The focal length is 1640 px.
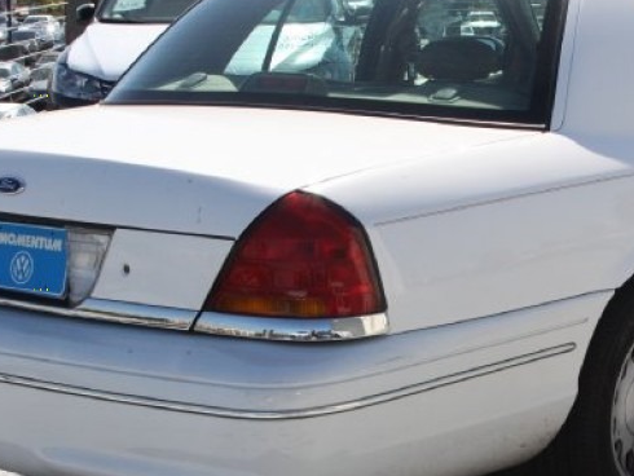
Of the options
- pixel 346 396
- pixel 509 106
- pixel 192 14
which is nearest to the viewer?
pixel 346 396

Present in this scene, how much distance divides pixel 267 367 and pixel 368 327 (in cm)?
24

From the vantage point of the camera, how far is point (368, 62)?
14.8ft

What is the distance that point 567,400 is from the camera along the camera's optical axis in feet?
13.0

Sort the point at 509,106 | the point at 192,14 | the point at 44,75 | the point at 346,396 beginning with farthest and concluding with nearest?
the point at 44,75, the point at 192,14, the point at 509,106, the point at 346,396

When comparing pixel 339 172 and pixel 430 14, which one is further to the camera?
pixel 430 14

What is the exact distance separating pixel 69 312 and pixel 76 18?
33.2 feet

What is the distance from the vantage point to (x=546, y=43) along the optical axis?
428 centimetres

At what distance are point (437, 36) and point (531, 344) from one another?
106cm

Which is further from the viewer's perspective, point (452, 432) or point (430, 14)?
point (430, 14)

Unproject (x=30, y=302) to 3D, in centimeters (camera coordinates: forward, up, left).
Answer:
(378, -15, 65)

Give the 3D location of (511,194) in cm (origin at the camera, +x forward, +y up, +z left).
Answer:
(380, 10, -45)

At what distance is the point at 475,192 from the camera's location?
3.73 meters

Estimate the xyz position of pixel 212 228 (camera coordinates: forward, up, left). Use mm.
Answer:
(3515, 20, 221)

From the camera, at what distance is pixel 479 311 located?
368 centimetres

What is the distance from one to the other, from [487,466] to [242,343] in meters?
0.76

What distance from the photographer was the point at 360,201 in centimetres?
352

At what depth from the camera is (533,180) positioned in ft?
12.7

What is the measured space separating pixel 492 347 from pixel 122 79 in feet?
5.83

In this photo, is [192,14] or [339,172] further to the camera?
[192,14]

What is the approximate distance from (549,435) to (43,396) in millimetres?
1221

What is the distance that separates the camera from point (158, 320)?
357cm

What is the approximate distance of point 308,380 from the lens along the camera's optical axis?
3.39 metres
